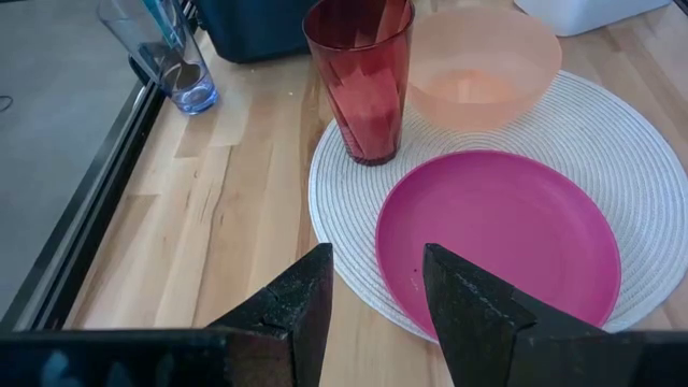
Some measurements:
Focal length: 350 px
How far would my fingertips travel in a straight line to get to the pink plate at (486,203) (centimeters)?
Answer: around 26 cm
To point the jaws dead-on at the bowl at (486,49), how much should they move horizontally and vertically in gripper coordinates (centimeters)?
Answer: right 16 cm, up 8 cm
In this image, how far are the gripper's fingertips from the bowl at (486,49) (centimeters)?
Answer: around 42 cm
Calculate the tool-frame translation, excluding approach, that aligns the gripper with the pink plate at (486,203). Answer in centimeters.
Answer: right 12 cm, down 7 cm
